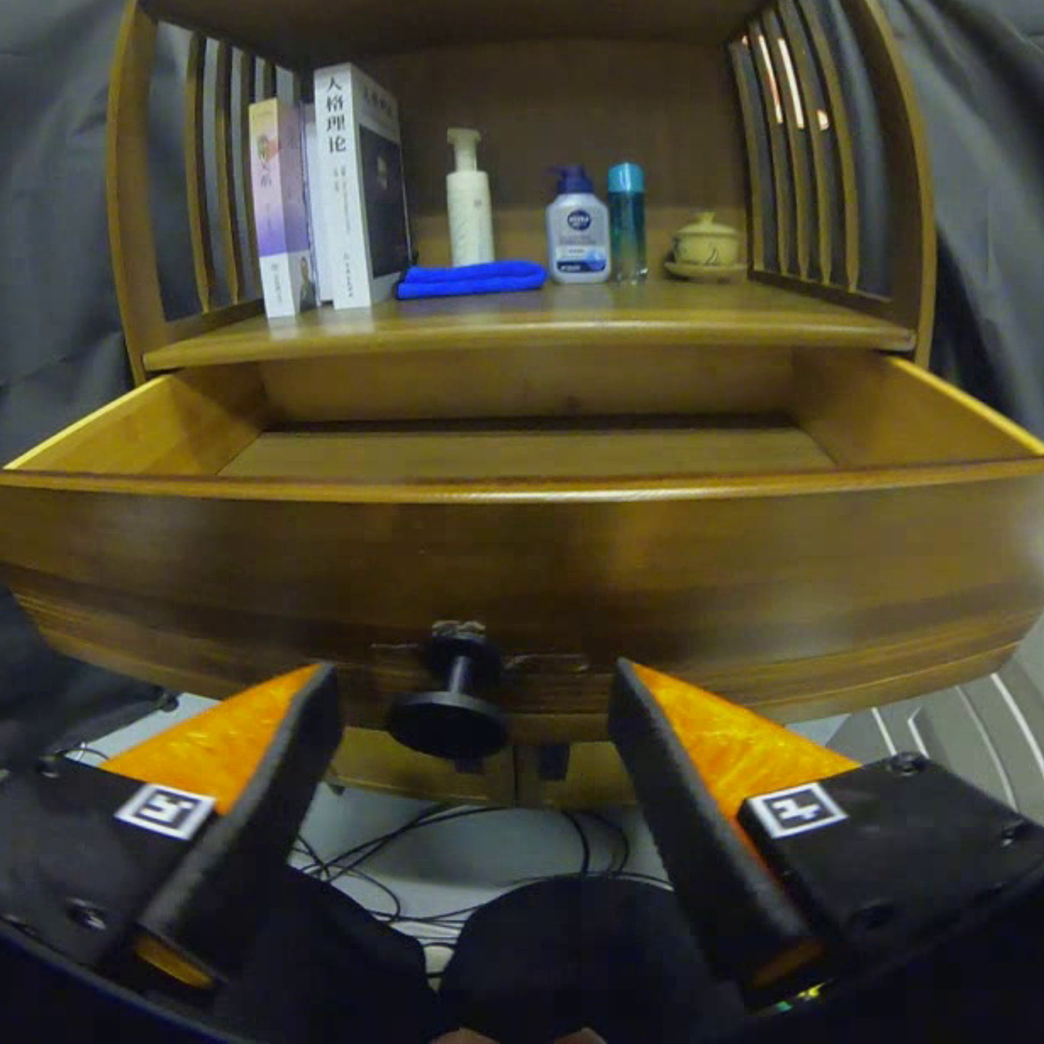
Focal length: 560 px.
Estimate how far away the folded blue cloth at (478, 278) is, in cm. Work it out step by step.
True size ≈ 13.7 cm
Endpoints: (396, 284), (547, 274)
Size in the image = sqrt((547 - 396)^2 + (284 - 274)^2) = 151 px
Distance = focal length * true size / size in the image = 560 * 13.7 / 151 = 50.8 cm
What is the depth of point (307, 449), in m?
0.45
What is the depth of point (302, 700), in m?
0.12
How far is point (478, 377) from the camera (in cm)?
48.4
